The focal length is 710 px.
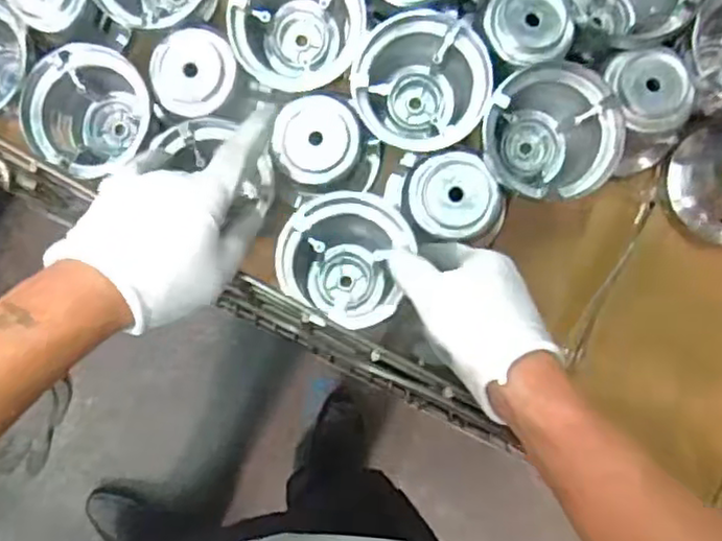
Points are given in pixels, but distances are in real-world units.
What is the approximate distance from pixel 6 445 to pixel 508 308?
1135 mm

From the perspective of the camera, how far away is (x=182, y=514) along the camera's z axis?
1.249 metres

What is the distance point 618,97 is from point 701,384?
0.772 ft

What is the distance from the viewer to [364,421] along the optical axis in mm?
1293

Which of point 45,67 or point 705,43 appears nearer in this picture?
point 45,67

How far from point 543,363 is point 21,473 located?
1142 millimetres

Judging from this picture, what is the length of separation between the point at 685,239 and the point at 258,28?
370 millimetres

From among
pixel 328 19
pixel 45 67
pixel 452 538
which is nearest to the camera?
pixel 45 67

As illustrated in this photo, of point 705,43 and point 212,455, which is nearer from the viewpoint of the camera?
point 705,43

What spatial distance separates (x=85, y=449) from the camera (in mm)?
1232

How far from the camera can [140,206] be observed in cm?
38.7

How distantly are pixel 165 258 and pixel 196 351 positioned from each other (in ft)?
2.996

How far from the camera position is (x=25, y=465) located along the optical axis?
123.0cm

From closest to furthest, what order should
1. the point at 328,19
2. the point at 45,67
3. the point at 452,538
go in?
the point at 45,67, the point at 328,19, the point at 452,538

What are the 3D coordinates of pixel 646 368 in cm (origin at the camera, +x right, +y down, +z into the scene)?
(22.3, 7.7, 57.2)

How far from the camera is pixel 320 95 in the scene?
49.2cm

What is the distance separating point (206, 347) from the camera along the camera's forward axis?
49.31 inches

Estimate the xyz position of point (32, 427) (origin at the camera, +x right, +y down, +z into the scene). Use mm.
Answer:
(-589, 283, 1231)

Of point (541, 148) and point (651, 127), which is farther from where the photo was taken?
point (541, 148)

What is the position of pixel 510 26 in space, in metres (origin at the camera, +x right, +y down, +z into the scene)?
(0.102, -0.168, 0.497)

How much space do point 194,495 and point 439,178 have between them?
96.0cm

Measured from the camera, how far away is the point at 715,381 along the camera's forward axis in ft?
1.860

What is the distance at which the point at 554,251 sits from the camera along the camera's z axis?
1.845 feet
